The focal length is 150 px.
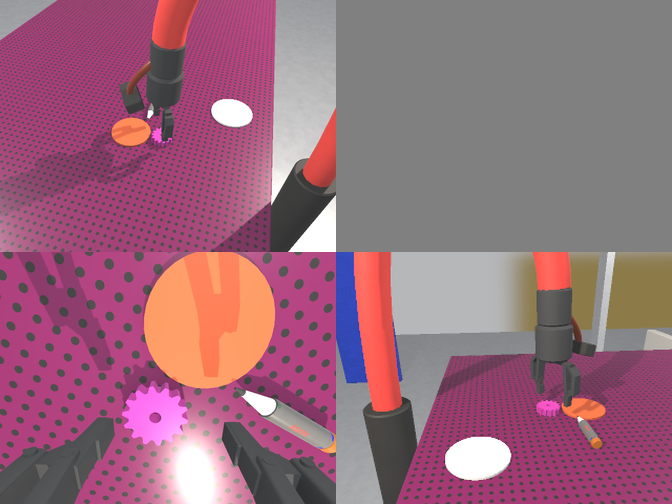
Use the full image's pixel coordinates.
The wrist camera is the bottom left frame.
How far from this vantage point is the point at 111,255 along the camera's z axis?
0.309 feet

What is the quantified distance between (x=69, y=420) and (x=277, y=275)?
183 millimetres

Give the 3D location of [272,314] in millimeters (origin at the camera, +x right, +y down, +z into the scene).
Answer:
(68, -42, 101)

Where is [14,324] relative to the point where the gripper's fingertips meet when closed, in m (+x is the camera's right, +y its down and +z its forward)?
(-0.104, -0.067, 0.012)

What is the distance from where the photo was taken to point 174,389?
118 millimetres

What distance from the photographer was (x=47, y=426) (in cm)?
12.6

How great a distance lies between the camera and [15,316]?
103mm

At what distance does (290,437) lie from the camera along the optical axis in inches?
5.17

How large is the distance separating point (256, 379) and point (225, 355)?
33mm

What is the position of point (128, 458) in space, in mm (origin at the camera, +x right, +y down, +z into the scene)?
(-34, 71, 136)

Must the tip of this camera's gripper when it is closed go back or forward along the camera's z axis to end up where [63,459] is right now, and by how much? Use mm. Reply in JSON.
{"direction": "back", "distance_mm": 34}

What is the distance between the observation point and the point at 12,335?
0.349 ft

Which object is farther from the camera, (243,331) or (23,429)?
(23,429)

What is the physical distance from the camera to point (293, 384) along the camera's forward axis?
0.388 ft

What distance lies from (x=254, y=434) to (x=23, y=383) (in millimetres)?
188

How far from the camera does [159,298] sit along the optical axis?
0.320 ft

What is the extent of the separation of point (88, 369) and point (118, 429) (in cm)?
5.4

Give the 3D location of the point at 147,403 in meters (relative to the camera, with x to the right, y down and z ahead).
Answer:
(-0.014, 0.018, 0.107)

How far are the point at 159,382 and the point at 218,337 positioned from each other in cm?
5.2

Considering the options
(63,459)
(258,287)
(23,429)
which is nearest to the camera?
(63,459)

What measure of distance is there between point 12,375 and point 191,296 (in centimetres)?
14.0

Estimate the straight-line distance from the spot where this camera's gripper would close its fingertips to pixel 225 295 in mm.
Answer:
91

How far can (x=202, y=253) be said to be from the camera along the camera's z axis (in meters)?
0.091

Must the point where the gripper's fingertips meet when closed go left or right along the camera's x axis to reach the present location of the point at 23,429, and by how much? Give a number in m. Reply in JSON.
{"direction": "left", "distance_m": 0.119}

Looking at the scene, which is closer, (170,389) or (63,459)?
(63,459)

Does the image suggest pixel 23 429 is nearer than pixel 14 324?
No

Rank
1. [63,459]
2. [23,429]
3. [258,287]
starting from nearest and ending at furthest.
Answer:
1. [63,459]
2. [258,287]
3. [23,429]
